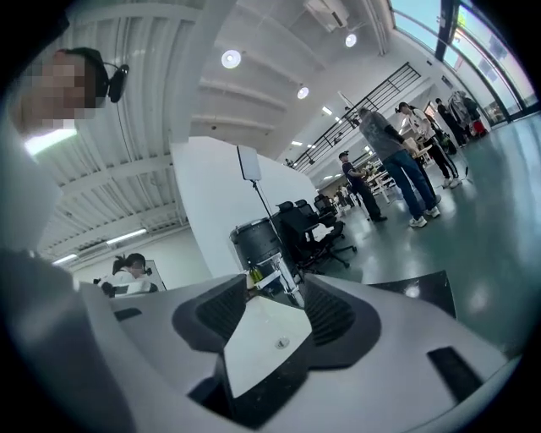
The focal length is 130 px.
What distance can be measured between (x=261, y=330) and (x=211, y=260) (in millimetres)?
1040

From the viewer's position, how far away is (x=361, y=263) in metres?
1.260

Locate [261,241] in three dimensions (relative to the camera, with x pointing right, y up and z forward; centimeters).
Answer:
(-12.6, -38.3, 167.8)

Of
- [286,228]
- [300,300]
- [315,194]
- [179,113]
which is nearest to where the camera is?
[300,300]

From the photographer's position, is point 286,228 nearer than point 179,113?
No

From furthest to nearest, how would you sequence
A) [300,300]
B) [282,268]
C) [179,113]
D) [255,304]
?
[179,113] → [255,304] → [282,268] → [300,300]

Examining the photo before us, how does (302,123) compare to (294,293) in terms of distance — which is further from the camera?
(302,123)

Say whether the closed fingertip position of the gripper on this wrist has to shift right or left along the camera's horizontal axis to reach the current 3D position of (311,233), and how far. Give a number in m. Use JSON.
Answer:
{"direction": "right", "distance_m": 0.514}

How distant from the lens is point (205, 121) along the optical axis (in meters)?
4.271

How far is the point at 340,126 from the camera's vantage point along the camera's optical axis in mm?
4659

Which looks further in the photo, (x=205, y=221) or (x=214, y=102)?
(x=214, y=102)

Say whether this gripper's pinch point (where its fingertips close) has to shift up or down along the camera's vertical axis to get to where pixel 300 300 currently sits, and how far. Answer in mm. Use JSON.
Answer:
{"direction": "down", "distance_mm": 279}

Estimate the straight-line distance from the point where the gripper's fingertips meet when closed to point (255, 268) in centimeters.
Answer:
67.3

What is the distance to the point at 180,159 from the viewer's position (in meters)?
1.392

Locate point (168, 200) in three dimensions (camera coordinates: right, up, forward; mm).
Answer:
(-2717, 318, 2847)

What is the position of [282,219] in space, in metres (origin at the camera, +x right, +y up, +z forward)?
(0.178, -0.101, 1.927)

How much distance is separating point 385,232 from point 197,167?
2.871 metres

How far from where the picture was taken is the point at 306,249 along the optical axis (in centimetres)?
184.7

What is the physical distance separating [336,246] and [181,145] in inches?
118.74

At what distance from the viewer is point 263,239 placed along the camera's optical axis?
169.6cm

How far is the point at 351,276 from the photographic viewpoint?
1.144 m

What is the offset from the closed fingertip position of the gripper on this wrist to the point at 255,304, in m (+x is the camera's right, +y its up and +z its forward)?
(-0.074, -0.436, 0.482)

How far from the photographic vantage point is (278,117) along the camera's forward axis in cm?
596.3

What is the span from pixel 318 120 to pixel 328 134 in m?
0.901

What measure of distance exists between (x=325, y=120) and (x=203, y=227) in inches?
272.18

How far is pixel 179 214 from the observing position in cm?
321.2

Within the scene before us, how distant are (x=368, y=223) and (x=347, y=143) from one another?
399.0 cm
